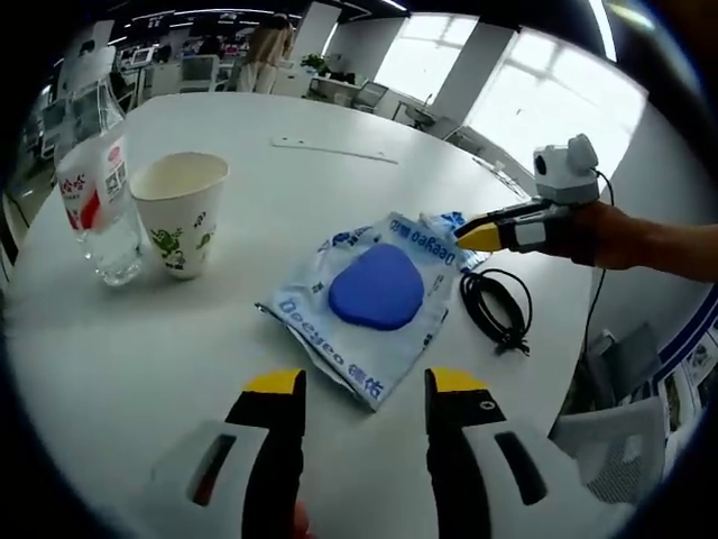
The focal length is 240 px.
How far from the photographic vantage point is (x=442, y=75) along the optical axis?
240.3 cm

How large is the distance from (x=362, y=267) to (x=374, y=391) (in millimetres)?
109

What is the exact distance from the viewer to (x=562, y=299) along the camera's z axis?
408 mm

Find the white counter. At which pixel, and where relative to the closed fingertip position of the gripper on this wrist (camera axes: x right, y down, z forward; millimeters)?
(168, 348), offset (-126, 2, -16)

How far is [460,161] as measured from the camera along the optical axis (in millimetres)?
921

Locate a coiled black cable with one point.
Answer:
(497,312)

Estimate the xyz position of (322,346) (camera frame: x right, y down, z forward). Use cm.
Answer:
(-2.7, 4.9, 14.0)

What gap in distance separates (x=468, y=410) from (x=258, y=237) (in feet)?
0.681

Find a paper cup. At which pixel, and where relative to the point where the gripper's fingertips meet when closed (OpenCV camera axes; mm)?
(180, 211), offset (-105, -83, -21)

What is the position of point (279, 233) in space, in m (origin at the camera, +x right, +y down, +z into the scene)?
(-0.083, -0.034, 0.218)

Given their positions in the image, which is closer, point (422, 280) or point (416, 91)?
point (422, 280)

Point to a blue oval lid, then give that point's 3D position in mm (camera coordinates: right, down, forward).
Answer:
(376, 290), at (9, 19, 199)

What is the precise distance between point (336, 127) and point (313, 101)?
0.379 m

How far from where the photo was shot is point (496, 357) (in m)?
0.212

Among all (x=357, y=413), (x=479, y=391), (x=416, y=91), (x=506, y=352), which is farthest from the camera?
(x=416, y=91)

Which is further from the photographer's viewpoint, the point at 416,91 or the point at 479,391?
the point at 416,91

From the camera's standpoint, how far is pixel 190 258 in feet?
0.440

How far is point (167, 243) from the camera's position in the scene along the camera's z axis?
0.113 metres

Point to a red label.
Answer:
(99, 191)

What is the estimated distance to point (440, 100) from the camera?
2425 millimetres

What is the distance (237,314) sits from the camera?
0.485 ft

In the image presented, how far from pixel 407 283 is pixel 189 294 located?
0.188 meters
